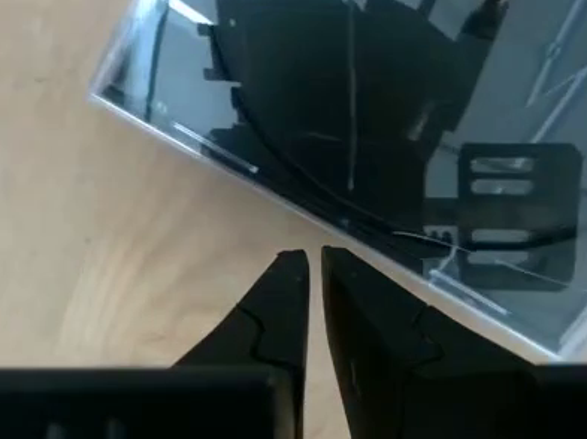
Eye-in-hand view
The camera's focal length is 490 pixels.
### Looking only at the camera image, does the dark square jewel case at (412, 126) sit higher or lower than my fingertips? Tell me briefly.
In the camera image, the dark square jewel case at (412, 126) appears higher than the fingertips.

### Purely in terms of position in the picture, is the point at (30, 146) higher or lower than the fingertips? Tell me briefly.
In the picture, the point at (30, 146) appears higher than the fingertips.

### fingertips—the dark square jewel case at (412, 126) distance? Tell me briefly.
Around 4cm, I'd say.

